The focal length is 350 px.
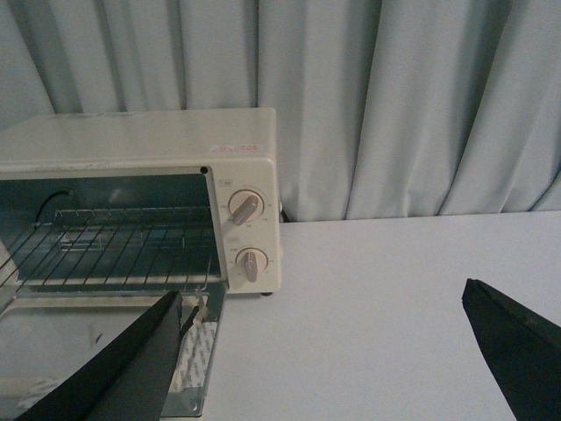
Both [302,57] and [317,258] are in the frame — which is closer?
[302,57]

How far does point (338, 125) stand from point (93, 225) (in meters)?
0.393

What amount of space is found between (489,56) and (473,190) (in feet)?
0.688

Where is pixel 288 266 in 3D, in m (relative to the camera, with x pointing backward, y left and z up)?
(-0.515, -0.011, -0.076)

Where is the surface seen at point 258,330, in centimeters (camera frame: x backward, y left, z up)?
(-41.4, 2.7, -13.7)

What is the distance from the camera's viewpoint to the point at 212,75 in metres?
0.480

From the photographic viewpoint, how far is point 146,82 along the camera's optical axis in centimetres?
48.0

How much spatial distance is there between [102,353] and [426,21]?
50.3 centimetres

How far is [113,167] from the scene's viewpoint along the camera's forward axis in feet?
1.106

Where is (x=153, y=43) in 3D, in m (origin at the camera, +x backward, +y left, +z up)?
(-0.455, 0.167, 0.225)

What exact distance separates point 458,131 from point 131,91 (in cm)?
48.5

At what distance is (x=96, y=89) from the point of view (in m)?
0.486

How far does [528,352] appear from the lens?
0.076 m

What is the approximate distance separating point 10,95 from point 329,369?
0.556 m

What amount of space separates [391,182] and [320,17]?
10.60 inches

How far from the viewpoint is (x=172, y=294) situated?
3.77 inches

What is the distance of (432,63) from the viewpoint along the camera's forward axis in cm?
46.4

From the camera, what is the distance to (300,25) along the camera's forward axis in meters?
0.441

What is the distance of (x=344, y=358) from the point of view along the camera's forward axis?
1.246 feet

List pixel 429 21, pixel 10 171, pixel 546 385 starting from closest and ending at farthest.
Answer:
pixel 546 385 → pixel 10 171 → pixel 429 21

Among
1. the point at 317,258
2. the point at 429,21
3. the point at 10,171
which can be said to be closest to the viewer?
the point at 10,171

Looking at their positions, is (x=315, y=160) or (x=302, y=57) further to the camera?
(x=315, y=160)

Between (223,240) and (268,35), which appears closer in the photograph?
(223,240)
